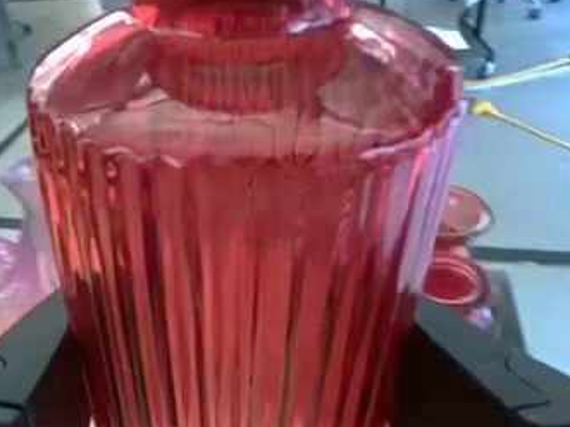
Given pixel [476, 185] and pixel [217, 381], the farther one from the lens is pixel [476, 185].
Looking at pixel [536, 136] and pixel [105, 147], the camera sits closer to pixel [105, 147].
Of the pair pixel [334, 408] and pixel [14, 259], the one farther out is pixel [14, 259].
Pixel [374, 396] lies at roughly 8.5 cm from the camera.
